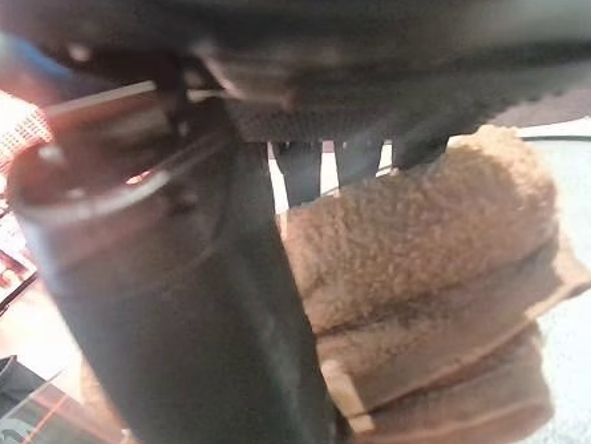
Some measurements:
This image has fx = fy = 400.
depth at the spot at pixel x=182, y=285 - 0.06m
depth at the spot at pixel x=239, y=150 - 0.06m
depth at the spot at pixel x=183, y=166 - 0.06m
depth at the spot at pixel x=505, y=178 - 0.08m
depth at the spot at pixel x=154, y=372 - 0.07m
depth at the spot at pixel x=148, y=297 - 0.06m
